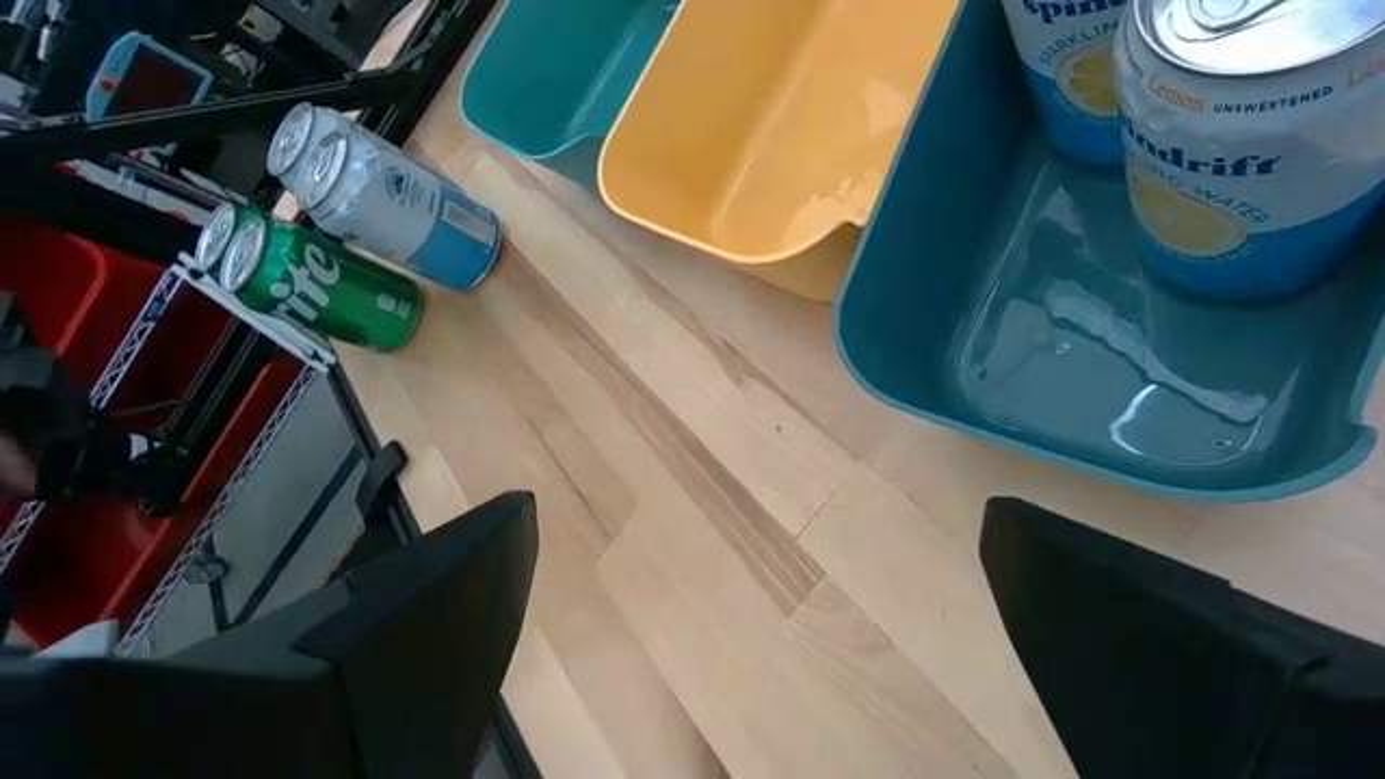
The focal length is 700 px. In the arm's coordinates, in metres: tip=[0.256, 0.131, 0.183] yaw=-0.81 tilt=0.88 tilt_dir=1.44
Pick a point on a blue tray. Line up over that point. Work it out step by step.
Blue tray: at (1011, 332)
Where the gripper would land: (1039, 564)
Error right in the picture: about 0.000 m
Error up in the picture: about 0.091 m
Picture right, in the arm's axes = (cos(yaw), sin(yaw)) = (cos(-0.81), sin(-0.81)) = (0.689, -0.724)
Picture up, in the arm's axes = (-sin(yaw), cos(yaw)) = (0.724, 0.689)
Move = error right * picture right + error up * picture up = 0.000 * (0.689, -0.724) + 0.091 * (0.724, 0.689) = (0.066, 0.063) m
Goal = tip + move = (0.256, 0.131) + (0.066, 0.063) = (0.322, 0.194) m
Length of the move = sqrt(0.066^2 + 0.063^2) = 0.091 m
Lined up before moving (within 0.02 m)? 0.091 >= 0.02, so no
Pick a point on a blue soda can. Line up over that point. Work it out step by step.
Blue soda can: at (373, 195)
Where the gripper would land: (1039, 564)
Error right in the picture: about -0.324 m
Error up in the picture: about 0.221 m
Picture right, in the arm's axes = (cos(yaw), sin(yaw)) = (cos(-0.81), sin(-0.81)) = (0.689, -0.724)
Picture up, in the arm's axes = (-sin(yaw), cos(yaw)) = (0.724, 0.689)
Move = error right * picture right + error up * picture up = -0.324 * (0.689, -0.724) + 0.221 * (0.724, 0.689) = (-0.063, 0.387) m
Goal = tip + move = (0.256, 0.131) + (-0.063, 0.387) = (0.193, 0.518) m
Length of the move = sqrt((-0.063)^2 + 0.387^2) = 0.392 m
Lined up before moving (within 0.02 m)? 0.392 >= 0.02, so no
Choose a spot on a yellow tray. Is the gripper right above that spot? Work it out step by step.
Yellow tray: at (752, 141)
Where the gripper would land: (1039, 564)
Error right in the picture: about -0.118 m
Error up in the picture: about 0.230 m
Picture right, in the arm's axes = (cos(yaw), sin(yaw)) = (cos(-0.81), sin(-0.81)) = (0.689, -0.724)
Picture up, in the arm's axes = (-sin(yaw), cos(yaw)) = (0.724, 0.689)
Move = error right * picture right + error up * picture up = -0.118 * (0.689, -0.724) + 0.230 * (0.724, 0.689) = (0.085, 0.244) m
Goal = tip + move = (0.256, 0.131) + (0.085, 0.244) = (0.341, 0.375) m
Length of the move = sqrt(0.085^2 + 0.244^2) = 0.258 m
Lined up (within 0.02 m)? 0.258 >= 0.02, so no
